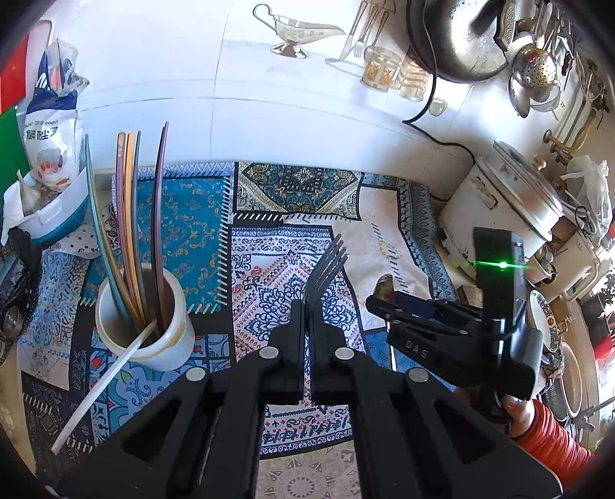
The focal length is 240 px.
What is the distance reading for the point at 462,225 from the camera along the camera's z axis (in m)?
0.413

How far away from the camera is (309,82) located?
293mm

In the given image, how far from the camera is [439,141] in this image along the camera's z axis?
1.321 feet

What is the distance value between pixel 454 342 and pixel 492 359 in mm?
31

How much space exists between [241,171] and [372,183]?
0.259 meters

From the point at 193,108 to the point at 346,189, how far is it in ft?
1.053

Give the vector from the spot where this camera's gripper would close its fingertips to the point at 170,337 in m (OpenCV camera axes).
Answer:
(-0.108, 0.036, 0.023)

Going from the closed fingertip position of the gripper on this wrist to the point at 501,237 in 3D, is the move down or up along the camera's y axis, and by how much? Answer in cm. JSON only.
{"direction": "up", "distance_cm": 4.0}

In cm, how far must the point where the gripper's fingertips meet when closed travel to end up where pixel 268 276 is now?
19.5

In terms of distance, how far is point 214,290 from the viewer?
0.285m

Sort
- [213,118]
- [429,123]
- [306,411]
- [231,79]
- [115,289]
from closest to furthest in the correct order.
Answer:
1. [115,289]
2. [306,411]
3. [231,79]
4. [213,118]
5. [429,123]

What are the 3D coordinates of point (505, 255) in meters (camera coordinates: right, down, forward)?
(0.117, 0.005, 0.104)

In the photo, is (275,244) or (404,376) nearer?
(404,376)

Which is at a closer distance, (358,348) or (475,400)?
(475,400)

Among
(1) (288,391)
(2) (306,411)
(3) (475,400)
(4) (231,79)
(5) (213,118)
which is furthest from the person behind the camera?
(5) (213,118)

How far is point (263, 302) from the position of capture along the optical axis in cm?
29.5

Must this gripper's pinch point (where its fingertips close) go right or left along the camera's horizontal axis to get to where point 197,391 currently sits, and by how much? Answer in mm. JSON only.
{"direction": "left", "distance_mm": 34}

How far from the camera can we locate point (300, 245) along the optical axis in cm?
37.1

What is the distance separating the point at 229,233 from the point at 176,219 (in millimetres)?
95

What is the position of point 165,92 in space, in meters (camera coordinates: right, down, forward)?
(-0.214, -0.232, 0.250)

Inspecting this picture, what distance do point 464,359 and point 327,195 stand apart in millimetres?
389

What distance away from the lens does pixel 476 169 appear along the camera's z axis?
0.385 meters

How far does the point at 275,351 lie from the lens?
8.1 cm

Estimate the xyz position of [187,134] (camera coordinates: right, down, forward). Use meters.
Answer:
(-0.197, -0.184, 0.317)

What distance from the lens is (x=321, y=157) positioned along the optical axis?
40.7 cm

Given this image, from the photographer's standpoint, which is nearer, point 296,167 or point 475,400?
point 475,400

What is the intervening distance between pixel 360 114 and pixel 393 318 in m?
0.329
